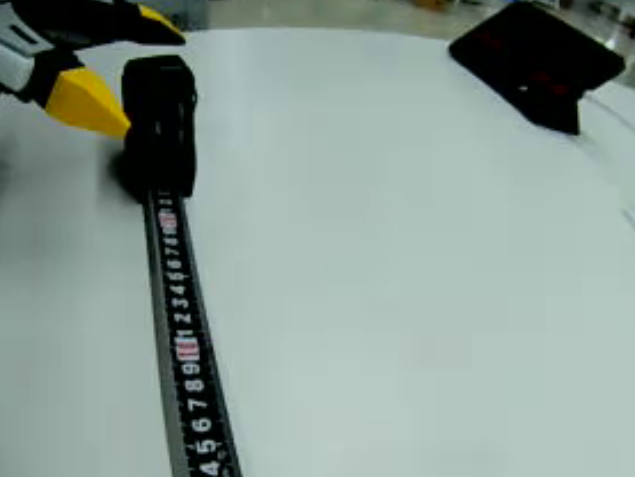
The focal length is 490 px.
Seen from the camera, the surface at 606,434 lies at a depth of 21 cm.
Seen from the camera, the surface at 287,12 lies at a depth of 283 cm.
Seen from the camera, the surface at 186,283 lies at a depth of 24 cm.
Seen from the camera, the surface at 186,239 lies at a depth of 27 cm.
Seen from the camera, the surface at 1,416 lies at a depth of 18 cm.
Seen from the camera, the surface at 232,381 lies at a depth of 21 cm.
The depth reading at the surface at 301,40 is 55 cm.
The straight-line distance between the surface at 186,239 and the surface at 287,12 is 294 cm.
